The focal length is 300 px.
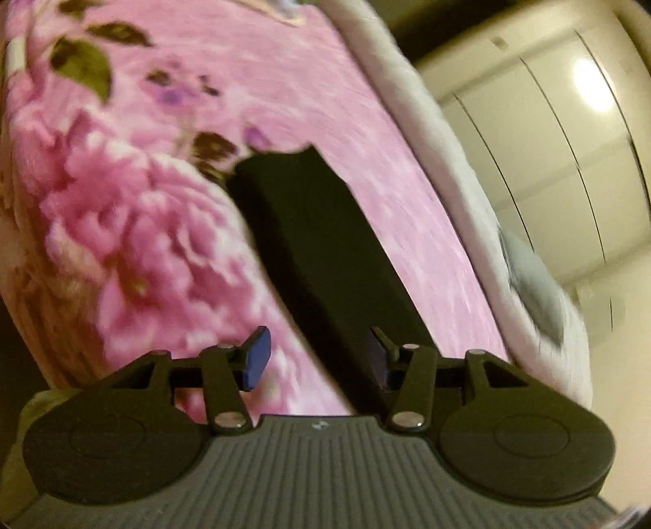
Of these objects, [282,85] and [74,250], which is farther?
[282,85]

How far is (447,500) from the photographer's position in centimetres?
3.5

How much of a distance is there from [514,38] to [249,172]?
7.688 ft

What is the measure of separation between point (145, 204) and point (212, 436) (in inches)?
5.40

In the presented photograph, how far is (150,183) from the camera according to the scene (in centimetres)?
15.0

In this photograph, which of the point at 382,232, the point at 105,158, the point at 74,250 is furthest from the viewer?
the point at 382,232

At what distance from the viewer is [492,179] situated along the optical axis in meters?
1.867

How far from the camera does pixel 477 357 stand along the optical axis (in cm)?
8.1

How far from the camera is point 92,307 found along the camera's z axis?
0.357ft

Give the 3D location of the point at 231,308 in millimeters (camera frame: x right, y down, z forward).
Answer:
(-54, 29, 171)

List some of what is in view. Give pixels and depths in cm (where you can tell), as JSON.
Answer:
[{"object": "black garment", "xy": [321, 252]}, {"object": "blanket", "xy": [134, 228], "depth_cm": 13.6}]

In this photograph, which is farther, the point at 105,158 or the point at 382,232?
the point at 382,232

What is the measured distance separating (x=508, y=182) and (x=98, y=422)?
2320 millimetres

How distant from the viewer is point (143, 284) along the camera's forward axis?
5.21 inches

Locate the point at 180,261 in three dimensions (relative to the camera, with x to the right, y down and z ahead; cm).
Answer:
(-7.8, 0.1, 15.3)

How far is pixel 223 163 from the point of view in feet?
0.679

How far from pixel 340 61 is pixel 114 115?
2.221 ft

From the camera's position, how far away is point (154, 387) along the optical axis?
6.6cm
